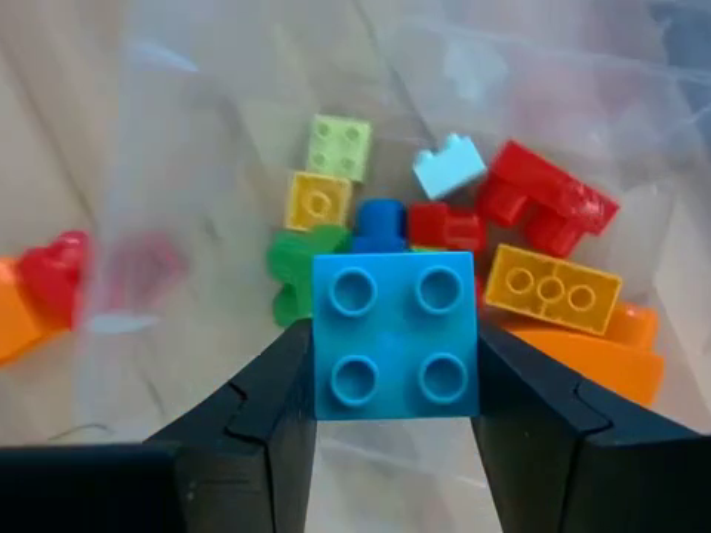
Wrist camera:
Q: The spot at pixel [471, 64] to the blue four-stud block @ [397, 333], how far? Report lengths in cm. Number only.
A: 22.7
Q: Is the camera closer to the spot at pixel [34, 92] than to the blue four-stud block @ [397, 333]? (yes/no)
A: No.
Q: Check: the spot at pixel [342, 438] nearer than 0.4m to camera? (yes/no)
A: Yes.
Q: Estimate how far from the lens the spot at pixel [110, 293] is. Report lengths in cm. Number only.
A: 31.0
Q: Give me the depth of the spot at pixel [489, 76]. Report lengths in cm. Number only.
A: 27.1
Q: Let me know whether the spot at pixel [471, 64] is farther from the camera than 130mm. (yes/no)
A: Yes.
